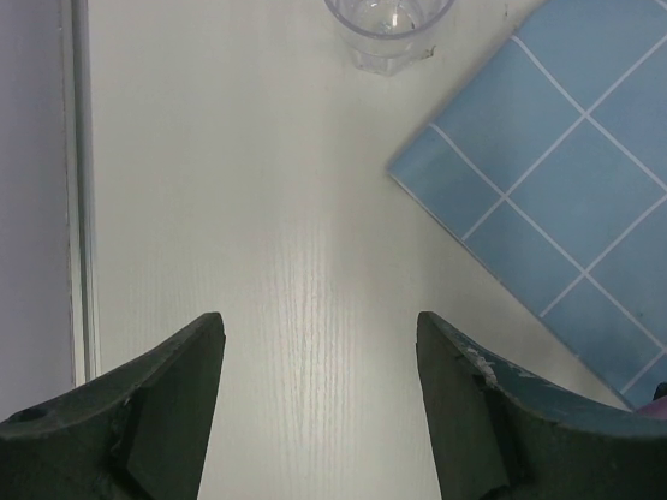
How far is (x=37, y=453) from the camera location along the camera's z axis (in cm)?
5.1

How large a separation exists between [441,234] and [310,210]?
102 mm

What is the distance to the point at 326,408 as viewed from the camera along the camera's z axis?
1.209 feet

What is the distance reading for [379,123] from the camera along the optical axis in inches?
14.17

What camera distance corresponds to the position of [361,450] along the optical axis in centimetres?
36.7

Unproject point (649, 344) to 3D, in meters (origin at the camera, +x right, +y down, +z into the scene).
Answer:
(0.236, 0.071, 0.350)

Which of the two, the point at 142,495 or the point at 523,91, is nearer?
the point at 142,495

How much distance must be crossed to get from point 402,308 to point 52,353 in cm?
30.4

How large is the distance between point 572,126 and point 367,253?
0.178 meters

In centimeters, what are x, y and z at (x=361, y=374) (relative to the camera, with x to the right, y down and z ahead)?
(2.1, 9.7, 36.6)

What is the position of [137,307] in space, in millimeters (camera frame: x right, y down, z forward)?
(-160, 47, 377)

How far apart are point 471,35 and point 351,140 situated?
0.118 meters

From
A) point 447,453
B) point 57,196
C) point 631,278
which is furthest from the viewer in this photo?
point 57,196

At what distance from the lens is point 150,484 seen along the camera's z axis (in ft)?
0.277

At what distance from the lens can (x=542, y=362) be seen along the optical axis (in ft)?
1.166

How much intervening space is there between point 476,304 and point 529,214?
0.256 ft

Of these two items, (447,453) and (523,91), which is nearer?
(447,453)

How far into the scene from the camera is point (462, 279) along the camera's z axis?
35.8cm

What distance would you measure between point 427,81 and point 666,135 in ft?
0.584

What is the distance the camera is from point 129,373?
0.094 m

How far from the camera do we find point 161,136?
14.66 inches

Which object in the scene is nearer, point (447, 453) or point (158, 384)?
point (158, 384)

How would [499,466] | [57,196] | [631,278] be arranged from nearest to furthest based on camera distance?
[499,466] → [631,278] → [57,196]
